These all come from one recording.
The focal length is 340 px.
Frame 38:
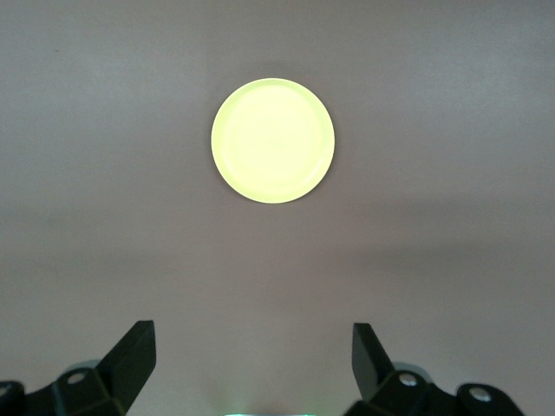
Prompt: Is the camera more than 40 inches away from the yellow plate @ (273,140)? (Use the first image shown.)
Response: no

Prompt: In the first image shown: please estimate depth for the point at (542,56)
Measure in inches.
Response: 19.3 inches

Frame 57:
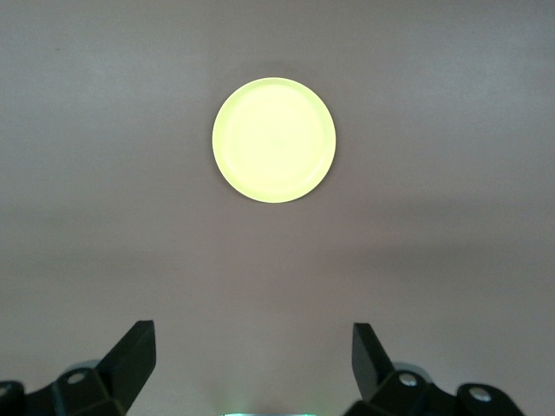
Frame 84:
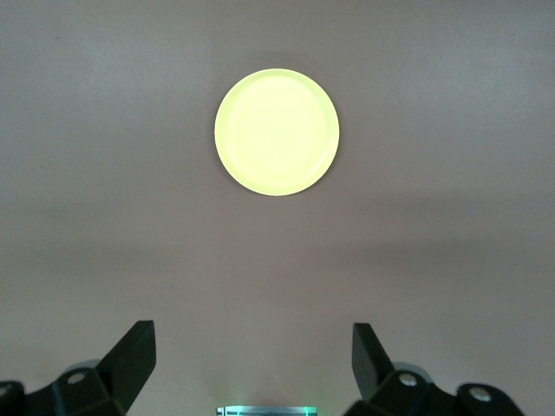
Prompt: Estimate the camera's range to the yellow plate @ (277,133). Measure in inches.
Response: 20.2 inches

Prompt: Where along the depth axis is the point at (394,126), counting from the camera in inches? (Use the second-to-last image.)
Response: 20.2 inches

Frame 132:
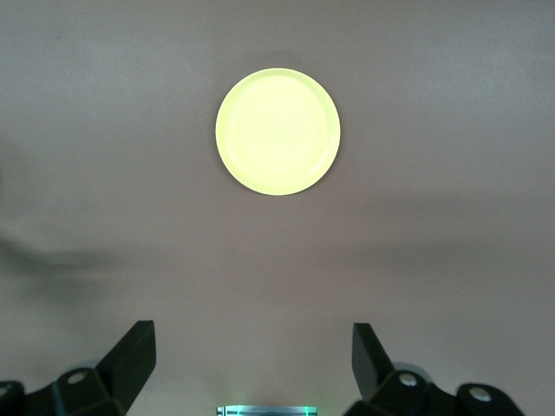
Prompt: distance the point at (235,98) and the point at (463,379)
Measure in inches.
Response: 25.2 inches

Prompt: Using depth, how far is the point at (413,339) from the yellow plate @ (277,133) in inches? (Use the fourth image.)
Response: 17.1 inches

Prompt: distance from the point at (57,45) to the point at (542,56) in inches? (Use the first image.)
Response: 28.2 inches

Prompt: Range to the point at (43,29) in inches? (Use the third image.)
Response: 19.1 inches

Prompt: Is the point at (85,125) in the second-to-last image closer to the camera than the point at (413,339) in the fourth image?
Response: yes

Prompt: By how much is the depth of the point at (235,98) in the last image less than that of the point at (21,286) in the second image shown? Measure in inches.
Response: 3.3 inches

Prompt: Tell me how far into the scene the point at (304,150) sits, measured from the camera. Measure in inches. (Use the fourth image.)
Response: 20.4 inches

